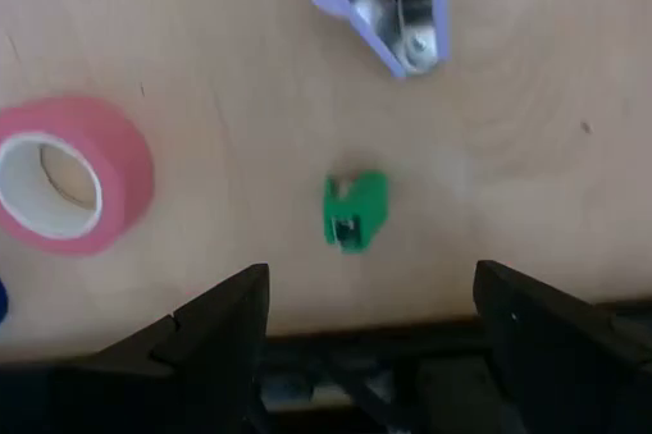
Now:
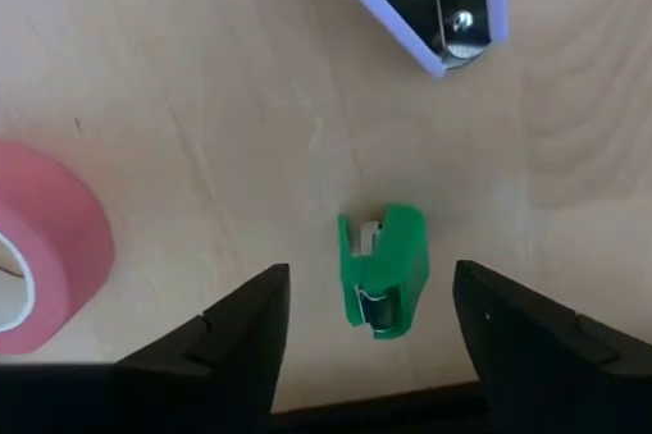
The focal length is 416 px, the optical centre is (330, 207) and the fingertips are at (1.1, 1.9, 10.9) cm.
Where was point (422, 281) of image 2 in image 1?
[381, 221]
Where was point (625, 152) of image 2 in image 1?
[534, 145]
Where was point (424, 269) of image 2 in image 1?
[384, 213]
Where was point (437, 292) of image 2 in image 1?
[394, 237]
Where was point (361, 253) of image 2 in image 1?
[339, 198]
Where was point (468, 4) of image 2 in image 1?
[422, 32]
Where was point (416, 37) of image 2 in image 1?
[388, 52]
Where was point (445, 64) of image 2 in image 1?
[406, 72]
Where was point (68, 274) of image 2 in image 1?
[126, 200]
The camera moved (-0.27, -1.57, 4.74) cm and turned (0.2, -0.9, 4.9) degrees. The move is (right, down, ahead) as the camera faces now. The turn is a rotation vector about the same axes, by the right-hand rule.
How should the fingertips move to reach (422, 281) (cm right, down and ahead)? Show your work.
In image 1: (381, 221)
Lens distortion: small
Corrected for the turn = (381, 221) rotated by (-0.2, 0.9, -4.9) degrees = (389, 218)
Shift in y = 218 − 281 = -63 px
Pixels from centre = 218 − 207 = 11 px
Depth = (focal length × move down − pixels from centre × move ahead) ÷ shift = (416 × (-1.57) − 11 × 4.74) ÷ (-63) = (-653.12 − 52.14) ÷ (-63) = -705.26 ÷ (-63) = 11.2 cm
Right of the camera = (x − centre x) × depth ÷ focal length = (422 − 330) × 11.2 ÷ 416 = 2.5 cm
Down from the camera = (y − centre y) × depth ÷ focal length = (281 − 207) × 11.2 ÷ 416 = 2.0 cm
From the fingertips = (right, down, depth) − fingertips = (2.5, 2.0, 11.2) − (1.1, 1.9, 10.9) = (1.4, 0.1, 0.3) cm
Between the fingers? yes
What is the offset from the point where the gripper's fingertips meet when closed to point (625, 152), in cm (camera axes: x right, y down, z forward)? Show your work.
In image 1: (534, 145)
Lens distortion: small
Corrected for the turn = (534, 145) rotated by (-0.2, 0.9, -4.9) degrees = (536, 128)
Shift in x = 536 − 625 = -89 px
Pixels from centre = 536 − 330 = 206 px
Depth = (focal length × move right − pixels from centre × move ahead) ÷ shift = (416 × (-0.27) − 206 × 4.74) ÷ (-89) = (-112.32 − 976.44) ÷ (-89) = -1088.76 ÷ (-89) = 12.2 cm
Right of the camera = (x − centre x) × depth ÷ focal length = (625 − 330) × 12.2 ÷ 416 = 8.7 cm
Down from the camera = (y − centre y) × depth ÷ focal length = (152 − 207) × 12.2 ÷ 416 = -1.6 cm
From the fingertips = (right, down, depth) − fingertips = (8.7, -1.6, 12.2) − (1.1, 1.9, 10.9) = (7.6, -3.5, 1.3) cm
Between the fingers? no
